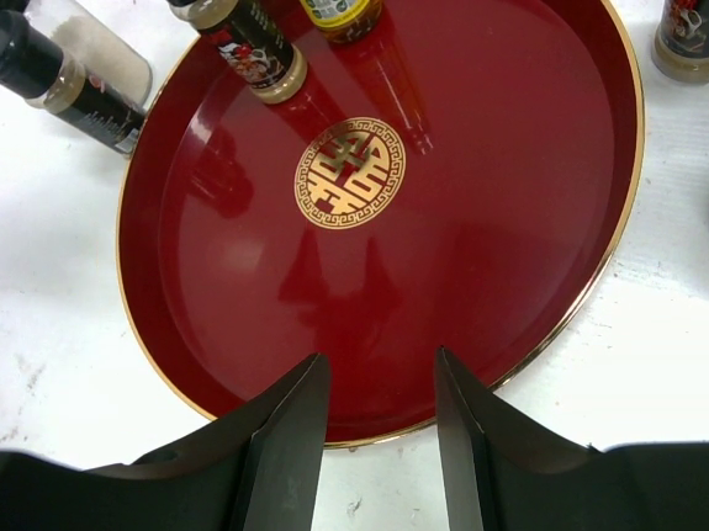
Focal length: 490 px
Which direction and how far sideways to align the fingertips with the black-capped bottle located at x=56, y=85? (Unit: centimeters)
19.1 cm left.
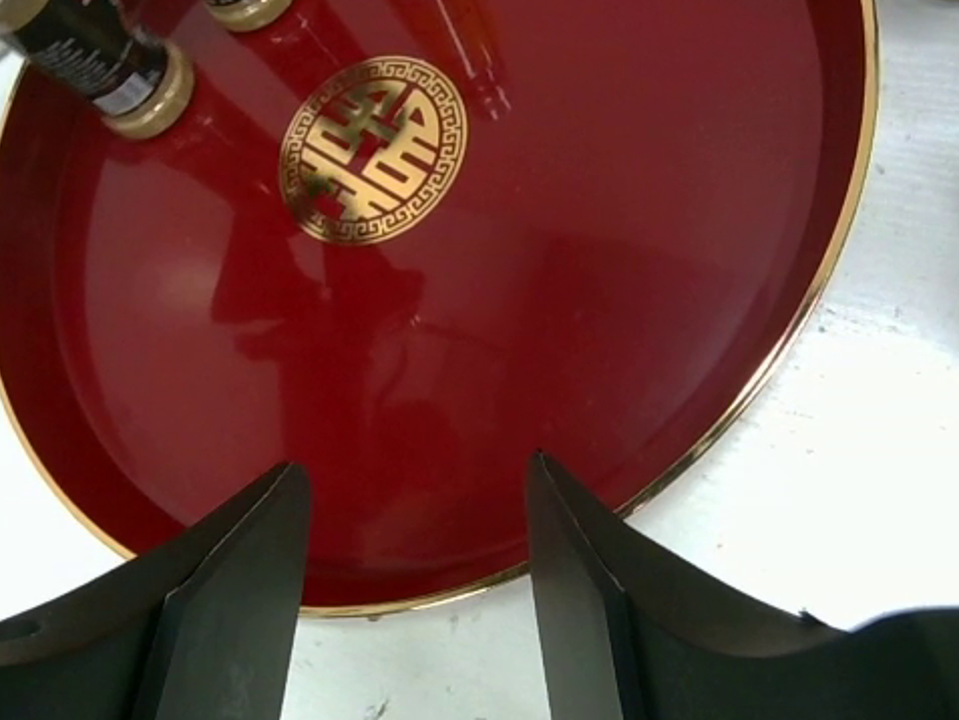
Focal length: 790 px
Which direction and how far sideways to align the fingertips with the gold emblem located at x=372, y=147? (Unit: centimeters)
1.7 cm left.
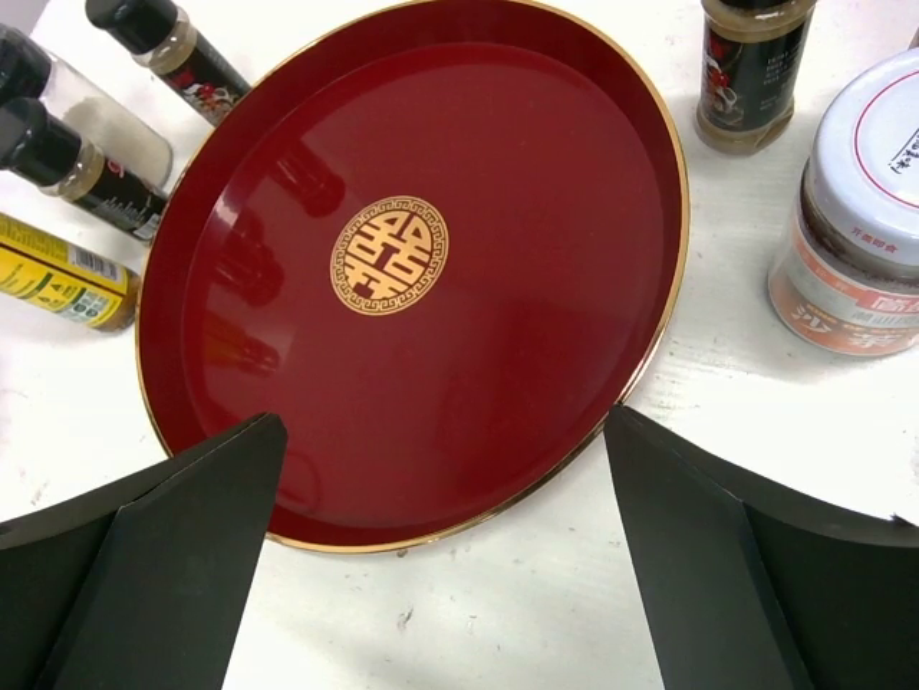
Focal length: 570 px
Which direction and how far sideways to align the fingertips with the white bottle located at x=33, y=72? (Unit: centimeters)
23.4 cm left.
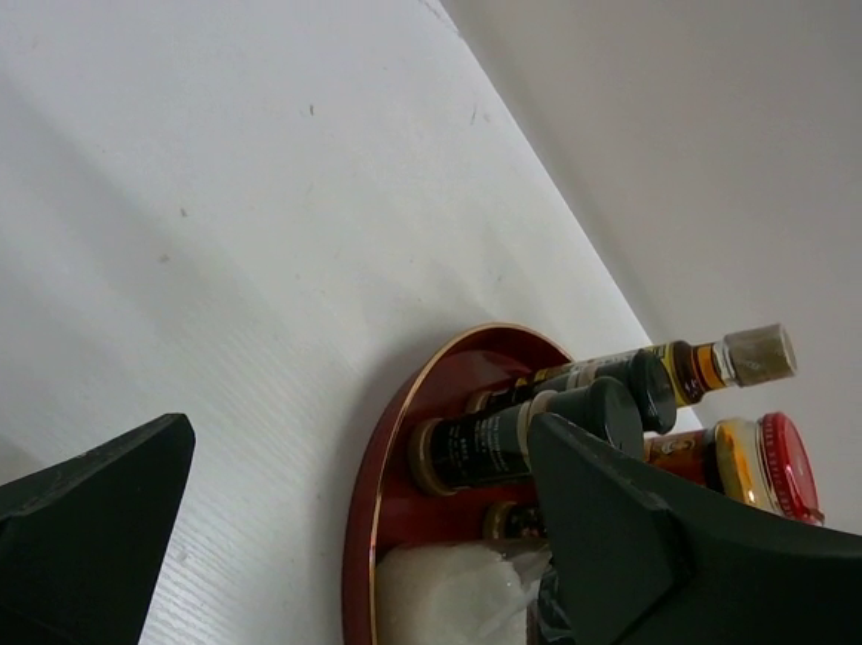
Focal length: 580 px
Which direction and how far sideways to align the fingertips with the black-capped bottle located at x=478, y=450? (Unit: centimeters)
5.2 cm right.
